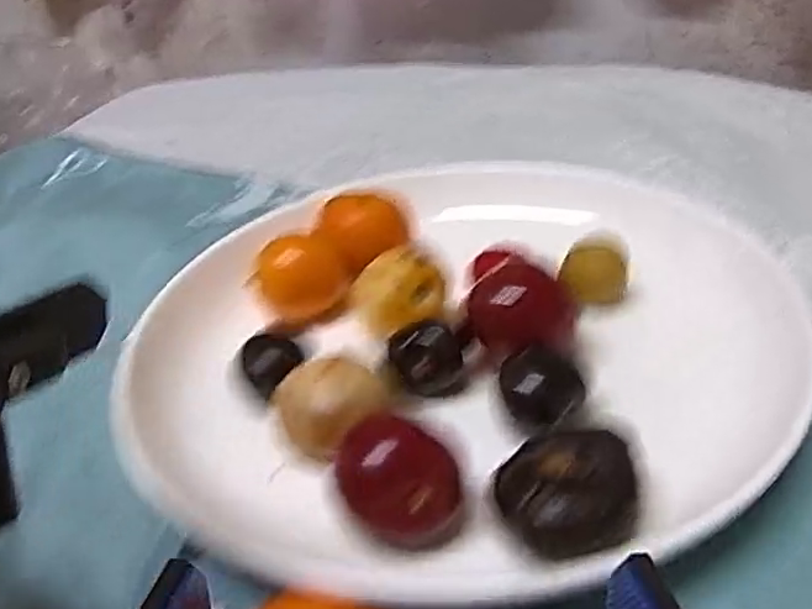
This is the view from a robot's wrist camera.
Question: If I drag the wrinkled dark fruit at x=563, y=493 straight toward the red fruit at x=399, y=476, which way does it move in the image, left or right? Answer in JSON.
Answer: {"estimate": "left"}

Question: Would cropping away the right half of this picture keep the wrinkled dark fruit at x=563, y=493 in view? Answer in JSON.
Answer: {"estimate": "no"}

